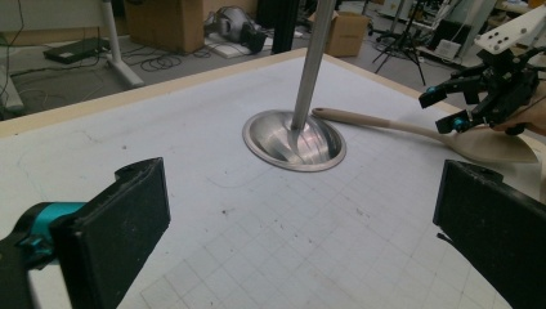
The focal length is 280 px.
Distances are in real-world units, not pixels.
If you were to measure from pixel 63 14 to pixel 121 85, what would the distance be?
0.45 meters

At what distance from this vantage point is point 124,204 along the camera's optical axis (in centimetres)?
6.6

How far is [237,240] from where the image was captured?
260 mm

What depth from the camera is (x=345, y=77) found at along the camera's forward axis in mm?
627

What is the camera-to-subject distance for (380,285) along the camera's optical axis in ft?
0.80

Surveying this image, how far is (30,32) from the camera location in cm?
191.8

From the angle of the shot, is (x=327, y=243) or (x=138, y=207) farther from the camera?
(x=327, y=243)

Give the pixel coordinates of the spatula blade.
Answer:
[496,146]

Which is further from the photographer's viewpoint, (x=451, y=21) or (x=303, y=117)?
(x=451, y=21)

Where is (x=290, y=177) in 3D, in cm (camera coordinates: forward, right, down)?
(33.9, 2.1, 2.7)

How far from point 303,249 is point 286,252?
0.056ft

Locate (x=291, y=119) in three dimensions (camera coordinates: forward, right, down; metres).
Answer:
(0.430, 0.028, -0.054)

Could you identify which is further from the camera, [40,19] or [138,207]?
[40,19]

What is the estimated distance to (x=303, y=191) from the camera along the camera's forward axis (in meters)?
0.32

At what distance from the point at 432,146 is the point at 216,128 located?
34.0cm

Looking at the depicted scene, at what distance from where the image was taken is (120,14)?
2284mm

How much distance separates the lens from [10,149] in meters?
0.31

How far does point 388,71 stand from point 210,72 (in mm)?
2585
